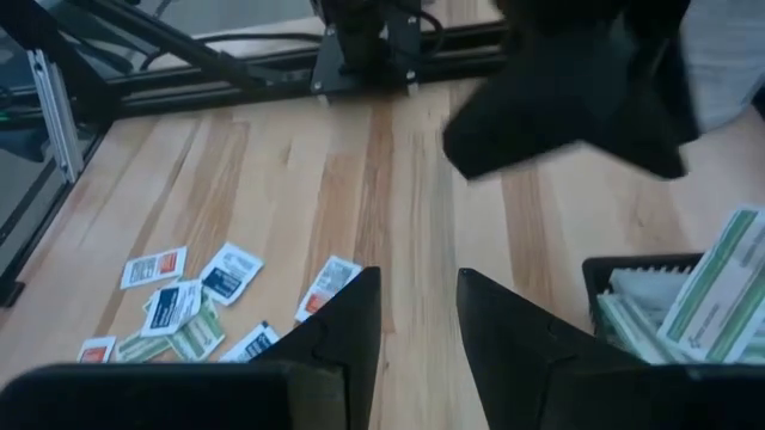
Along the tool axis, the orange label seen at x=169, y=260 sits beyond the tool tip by 23.9cm.
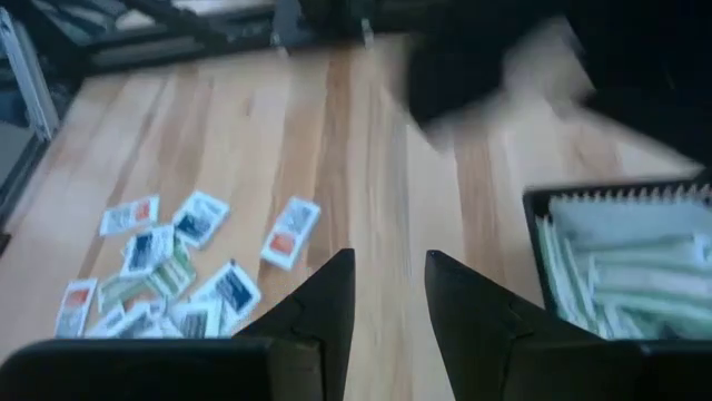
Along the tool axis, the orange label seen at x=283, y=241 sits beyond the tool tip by 19.2cm.
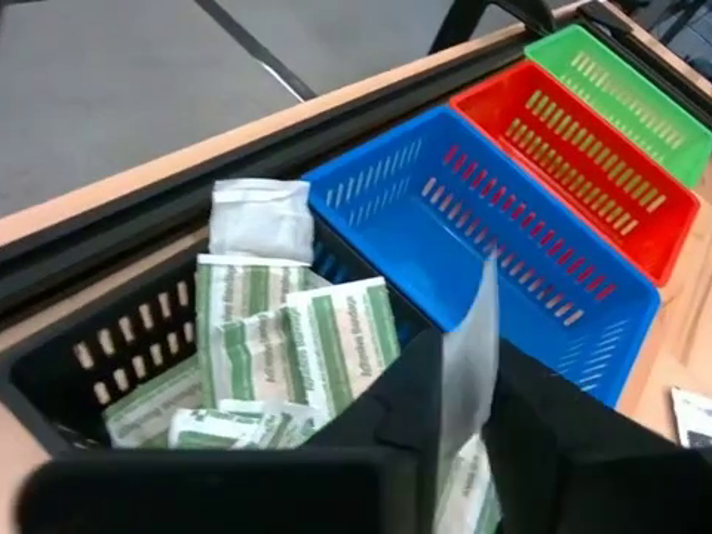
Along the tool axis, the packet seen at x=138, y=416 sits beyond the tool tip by 3.0cm.
